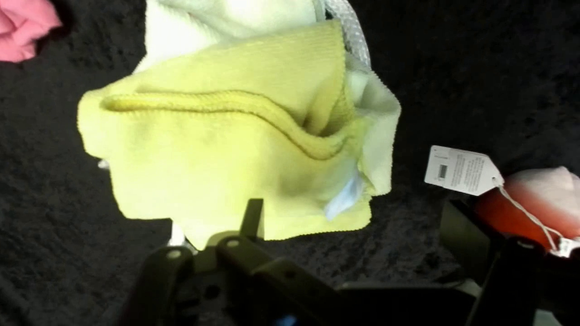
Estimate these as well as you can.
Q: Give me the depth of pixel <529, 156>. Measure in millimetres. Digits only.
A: 264
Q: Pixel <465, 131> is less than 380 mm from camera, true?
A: Yep
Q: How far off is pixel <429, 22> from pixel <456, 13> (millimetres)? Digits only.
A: 18
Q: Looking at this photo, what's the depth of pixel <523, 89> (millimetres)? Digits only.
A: 243
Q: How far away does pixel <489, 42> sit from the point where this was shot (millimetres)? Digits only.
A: 231
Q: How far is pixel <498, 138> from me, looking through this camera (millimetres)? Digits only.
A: 259
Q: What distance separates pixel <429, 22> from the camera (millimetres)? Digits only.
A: 227
